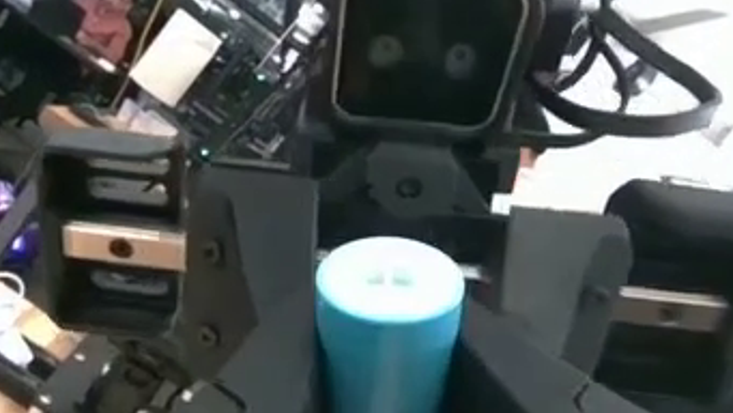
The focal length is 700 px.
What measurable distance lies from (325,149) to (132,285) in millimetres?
61

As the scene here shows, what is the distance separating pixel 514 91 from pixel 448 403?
10.3 cm

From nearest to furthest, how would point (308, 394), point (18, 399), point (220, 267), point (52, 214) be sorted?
1. point (308, 394)
2. point (220, 267)
3. point (52, 214)
4. point (18, 399)

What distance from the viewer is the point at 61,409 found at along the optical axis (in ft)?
1.894

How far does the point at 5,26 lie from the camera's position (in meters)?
3.743

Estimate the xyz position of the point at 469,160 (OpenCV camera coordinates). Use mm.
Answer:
(26, -12, 182)

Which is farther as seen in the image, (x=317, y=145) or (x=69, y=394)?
(x=69, y=394)

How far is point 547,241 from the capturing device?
161 millimetres

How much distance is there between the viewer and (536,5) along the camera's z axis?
0.158 m

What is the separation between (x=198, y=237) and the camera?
152 mm

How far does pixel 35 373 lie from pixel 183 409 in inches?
24.53

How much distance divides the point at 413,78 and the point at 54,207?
0.317ft

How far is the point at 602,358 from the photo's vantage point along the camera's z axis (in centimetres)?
18.9

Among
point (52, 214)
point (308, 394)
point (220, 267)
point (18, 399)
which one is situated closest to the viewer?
point (308, 394)

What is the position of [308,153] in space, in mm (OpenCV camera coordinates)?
(-15, -14, 181)

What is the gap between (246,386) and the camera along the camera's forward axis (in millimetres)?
73

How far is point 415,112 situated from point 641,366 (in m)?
0.089

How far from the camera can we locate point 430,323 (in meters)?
0.081

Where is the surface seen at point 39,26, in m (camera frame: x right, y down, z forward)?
(-1.744, -0.958, 3.593)

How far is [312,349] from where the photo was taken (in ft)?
0.275

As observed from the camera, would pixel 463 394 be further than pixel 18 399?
No

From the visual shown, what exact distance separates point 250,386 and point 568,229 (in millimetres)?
109

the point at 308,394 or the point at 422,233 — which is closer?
the point at 308,394
